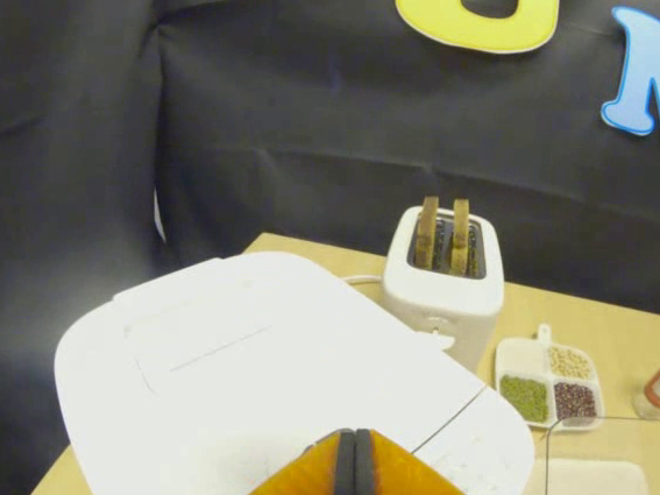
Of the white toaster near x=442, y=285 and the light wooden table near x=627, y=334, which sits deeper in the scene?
The light wooden table.

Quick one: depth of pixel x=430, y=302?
Around 37.1 cm.

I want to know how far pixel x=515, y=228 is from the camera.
Around 67.4 cm.

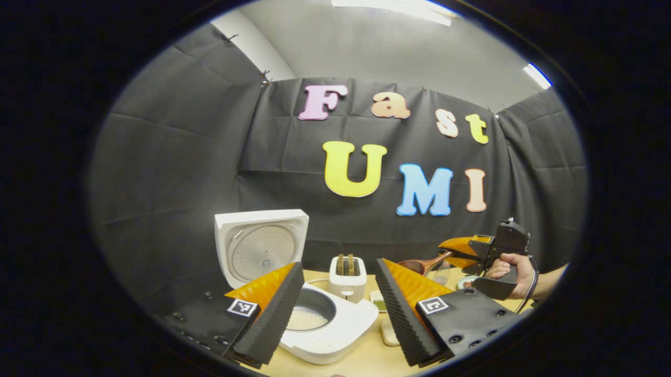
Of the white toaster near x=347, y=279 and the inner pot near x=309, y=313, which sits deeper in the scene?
The white toaster.

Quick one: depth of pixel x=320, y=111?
Around 94.1 cm.

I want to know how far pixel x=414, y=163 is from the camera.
Around 88.2 cm.

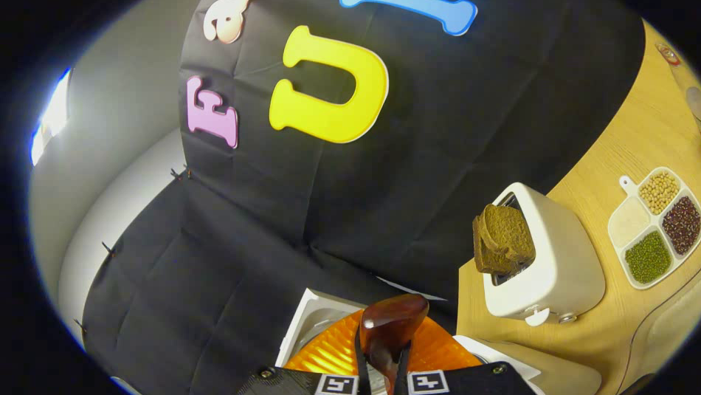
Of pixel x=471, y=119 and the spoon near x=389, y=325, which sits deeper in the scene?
Pixel x=471, y=119.

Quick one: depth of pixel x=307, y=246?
Around 86.1 cm.

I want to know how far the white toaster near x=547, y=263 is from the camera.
Around 18.7 cm.

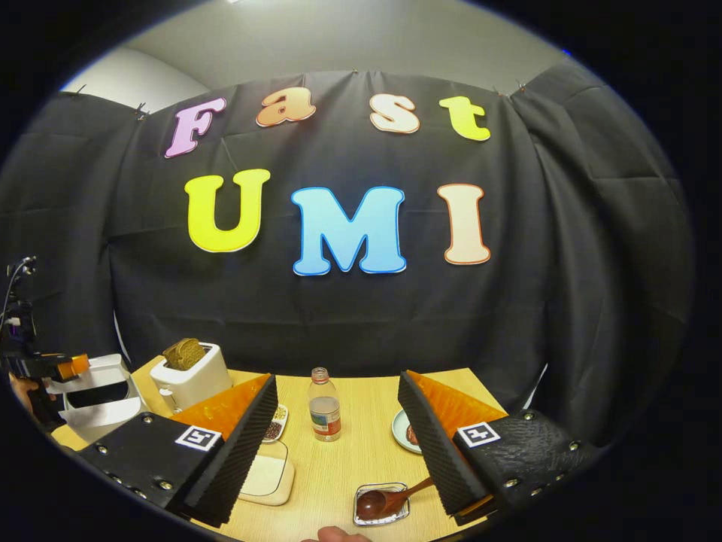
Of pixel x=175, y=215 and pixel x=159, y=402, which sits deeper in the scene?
Pixel x=175, y=215.

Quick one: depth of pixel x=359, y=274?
Around 77.0 cm.

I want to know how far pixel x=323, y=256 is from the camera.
Around 76.1 cm.

